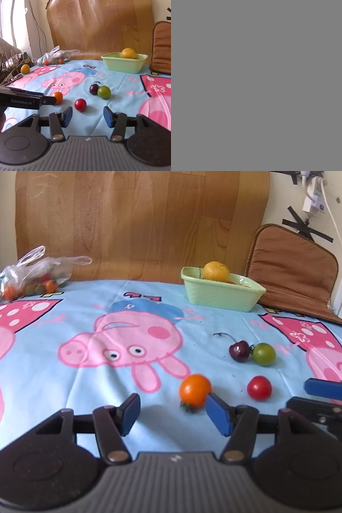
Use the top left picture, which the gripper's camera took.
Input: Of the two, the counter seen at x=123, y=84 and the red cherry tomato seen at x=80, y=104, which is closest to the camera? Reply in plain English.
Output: Looking at the counter seen at x=123, y=84 and the red cherry tomato seen at x=80, y=104, what sits nearer the lens is the red cherry tomato.
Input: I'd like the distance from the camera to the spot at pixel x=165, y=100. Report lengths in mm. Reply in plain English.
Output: Along the camera's viewing axis, the spot at pixel x=165, y=100 is 169mm out.
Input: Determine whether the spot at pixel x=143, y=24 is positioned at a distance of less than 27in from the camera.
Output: yep
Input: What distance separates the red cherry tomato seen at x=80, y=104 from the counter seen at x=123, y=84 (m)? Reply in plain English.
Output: As the crow flies, the red cherry tomato seen at x=80, y=104 to the counter seen at x=123, y=84 is 0.142m.
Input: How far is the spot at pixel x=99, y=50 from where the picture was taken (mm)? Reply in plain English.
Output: From the lens, the spot at pixel x=99, y=50 is about 593mm away.
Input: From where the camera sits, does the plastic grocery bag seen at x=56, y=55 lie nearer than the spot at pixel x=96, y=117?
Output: nope
